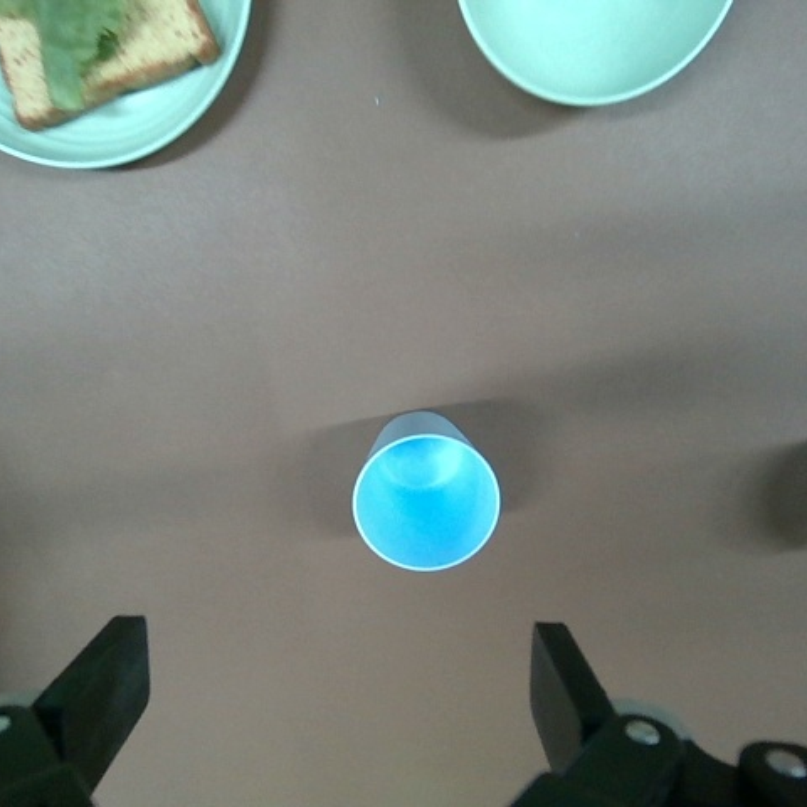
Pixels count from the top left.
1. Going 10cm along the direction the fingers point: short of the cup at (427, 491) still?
yes
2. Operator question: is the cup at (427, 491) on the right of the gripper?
yes
